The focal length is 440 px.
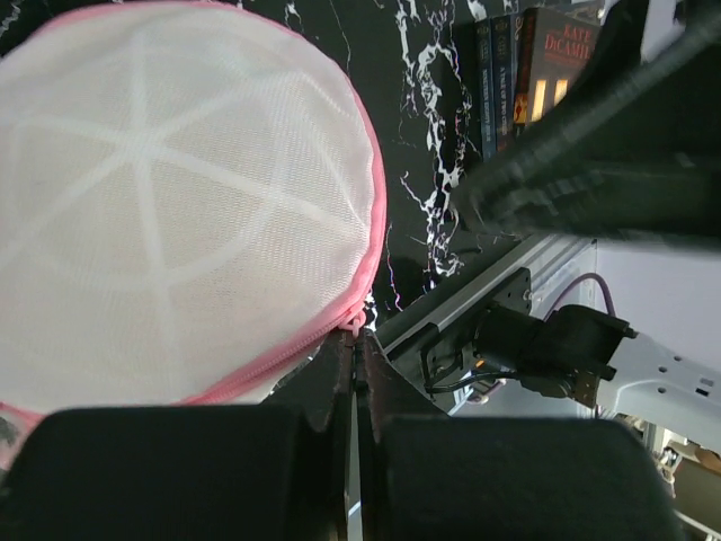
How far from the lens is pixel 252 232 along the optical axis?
0.408ft

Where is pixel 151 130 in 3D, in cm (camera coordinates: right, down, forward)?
(-5.8, -4.0, 12.0)

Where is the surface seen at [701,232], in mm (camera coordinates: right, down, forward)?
(96, -12, 123)

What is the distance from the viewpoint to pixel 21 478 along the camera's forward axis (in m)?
0.031

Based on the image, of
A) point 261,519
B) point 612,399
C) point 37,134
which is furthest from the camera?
point 612,399

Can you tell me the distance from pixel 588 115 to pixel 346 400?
0.342 feet

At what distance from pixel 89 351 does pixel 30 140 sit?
0.061 m

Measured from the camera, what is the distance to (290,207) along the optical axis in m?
0.126

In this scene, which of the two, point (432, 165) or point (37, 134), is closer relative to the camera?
point (37, 134)

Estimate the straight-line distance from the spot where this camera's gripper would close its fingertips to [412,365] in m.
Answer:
0.307

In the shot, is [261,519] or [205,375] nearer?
[261,519]

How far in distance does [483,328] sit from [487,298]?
37 millimetres

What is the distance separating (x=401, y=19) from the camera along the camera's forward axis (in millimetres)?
339

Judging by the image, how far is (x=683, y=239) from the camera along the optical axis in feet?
0.408

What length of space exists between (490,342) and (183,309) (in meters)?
0.404

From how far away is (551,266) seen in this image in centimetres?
60.3

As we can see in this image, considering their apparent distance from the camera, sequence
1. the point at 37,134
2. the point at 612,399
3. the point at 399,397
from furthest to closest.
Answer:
the point at 612,399, the point at 37,134, the point at 399,397

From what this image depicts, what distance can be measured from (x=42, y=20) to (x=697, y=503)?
14.797 ft

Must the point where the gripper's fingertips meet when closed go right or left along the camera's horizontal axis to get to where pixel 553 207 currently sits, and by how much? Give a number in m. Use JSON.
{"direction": "right", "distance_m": 0.059}

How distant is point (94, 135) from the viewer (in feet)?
0.392

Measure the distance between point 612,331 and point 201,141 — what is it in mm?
401

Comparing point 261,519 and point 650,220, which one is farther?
point 650,220

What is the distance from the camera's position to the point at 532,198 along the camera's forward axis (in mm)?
132

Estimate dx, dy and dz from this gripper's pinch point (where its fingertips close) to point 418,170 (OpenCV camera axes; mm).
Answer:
(52, -112, 241)

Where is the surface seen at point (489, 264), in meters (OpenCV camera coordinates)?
(0.146, -0.012, 0.502)

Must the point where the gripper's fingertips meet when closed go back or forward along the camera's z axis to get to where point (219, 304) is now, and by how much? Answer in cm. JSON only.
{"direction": "back", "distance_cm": 2.4}

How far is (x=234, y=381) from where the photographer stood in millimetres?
130
